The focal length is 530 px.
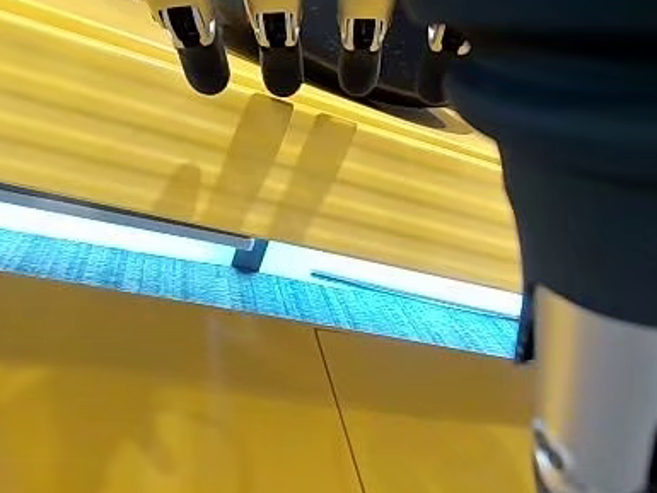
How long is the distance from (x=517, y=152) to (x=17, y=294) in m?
0.627

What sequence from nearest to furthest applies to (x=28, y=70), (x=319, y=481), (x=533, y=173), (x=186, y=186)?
(x=533, y=173) < (x=28, y=70) < (x=186, y=186) < (x=319, y=481)

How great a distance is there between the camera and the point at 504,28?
0.055 m

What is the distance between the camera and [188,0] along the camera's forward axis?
12.2 cm

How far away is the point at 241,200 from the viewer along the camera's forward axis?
0.542ft

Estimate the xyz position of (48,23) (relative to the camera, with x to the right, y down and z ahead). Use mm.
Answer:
(-70, -56, 129)

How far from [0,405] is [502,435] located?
20.03 inches

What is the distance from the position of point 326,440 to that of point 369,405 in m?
0.086

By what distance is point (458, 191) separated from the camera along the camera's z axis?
184 mm

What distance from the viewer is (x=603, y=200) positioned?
0.056 metres

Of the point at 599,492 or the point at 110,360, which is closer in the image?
the point at 599,492

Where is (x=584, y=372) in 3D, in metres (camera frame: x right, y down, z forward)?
(0.031, 0.015, 0.068)

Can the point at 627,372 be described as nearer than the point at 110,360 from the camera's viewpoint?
Yes

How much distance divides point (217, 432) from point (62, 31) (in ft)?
1.398

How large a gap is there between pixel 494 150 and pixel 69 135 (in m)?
0.135

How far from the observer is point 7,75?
0.132 meters

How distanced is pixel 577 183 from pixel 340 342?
25.60 inches

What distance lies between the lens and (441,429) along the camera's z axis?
0.602 metres

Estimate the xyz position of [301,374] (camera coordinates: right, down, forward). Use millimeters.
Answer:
(-31, 143, 609)

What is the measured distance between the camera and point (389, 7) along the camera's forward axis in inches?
5.57

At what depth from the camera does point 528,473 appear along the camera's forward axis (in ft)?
1.909

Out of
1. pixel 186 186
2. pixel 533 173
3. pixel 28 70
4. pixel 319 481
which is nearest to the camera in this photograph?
pixel 533 173
